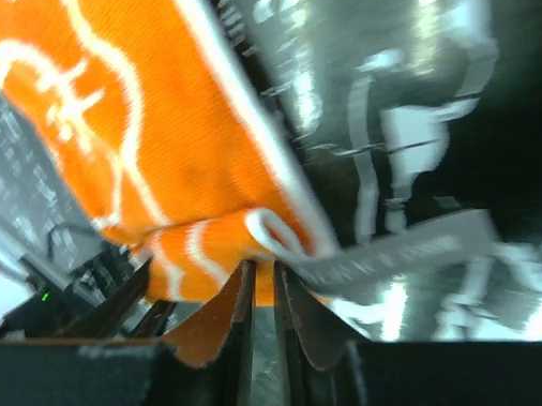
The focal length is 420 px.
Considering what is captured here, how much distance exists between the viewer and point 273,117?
0.130 metres

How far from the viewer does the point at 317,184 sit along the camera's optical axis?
132mm

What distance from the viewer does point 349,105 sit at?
110mm

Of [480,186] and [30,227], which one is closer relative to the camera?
[480,186]

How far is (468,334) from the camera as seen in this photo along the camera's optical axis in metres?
0.123

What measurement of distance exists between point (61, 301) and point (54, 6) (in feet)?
1.440

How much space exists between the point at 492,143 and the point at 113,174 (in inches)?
5.84

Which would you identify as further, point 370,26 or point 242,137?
point 242,137

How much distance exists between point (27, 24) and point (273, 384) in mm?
212

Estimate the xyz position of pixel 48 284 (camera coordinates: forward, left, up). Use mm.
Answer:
(518, 278, -102)

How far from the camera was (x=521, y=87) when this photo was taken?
0.082m

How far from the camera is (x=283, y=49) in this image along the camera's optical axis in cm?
11.5

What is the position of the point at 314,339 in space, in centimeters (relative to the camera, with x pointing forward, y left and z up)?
(8.0, -0.8, -2.6)

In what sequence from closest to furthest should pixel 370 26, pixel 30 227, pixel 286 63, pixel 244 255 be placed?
pixel 370 26
pixel 286 63
pixel 244 255
pixel 30 227

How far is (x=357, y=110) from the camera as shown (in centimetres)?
10.9

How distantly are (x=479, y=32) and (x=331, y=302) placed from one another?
0.214 ft

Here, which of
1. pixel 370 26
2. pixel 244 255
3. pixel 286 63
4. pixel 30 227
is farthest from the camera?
pixel 30 227

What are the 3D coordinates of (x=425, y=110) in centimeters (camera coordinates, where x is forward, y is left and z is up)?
(9.7, -3.6, 2.1)

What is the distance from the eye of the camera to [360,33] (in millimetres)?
98

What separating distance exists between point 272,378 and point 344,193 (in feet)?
0.489

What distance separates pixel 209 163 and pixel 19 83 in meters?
0.114

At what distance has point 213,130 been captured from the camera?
136 mm
